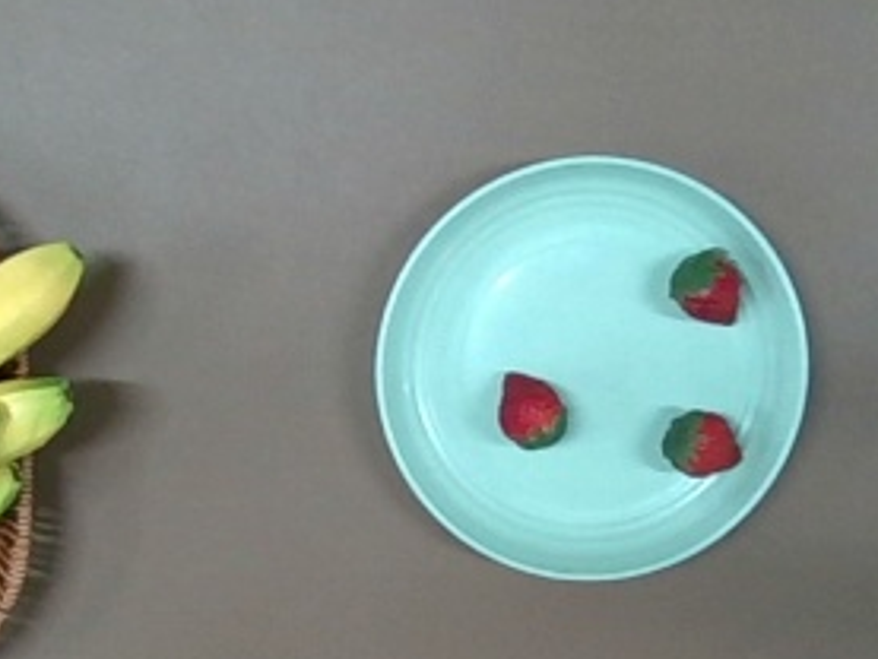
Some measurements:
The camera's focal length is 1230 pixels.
Relative to the red strawberry near (530, 410), is the plate near (543, 270) up or down in the image?

up

Does the plate near (543, 270) measure over 8 centimeters across? Write 1 for yes and 0 for no.

1

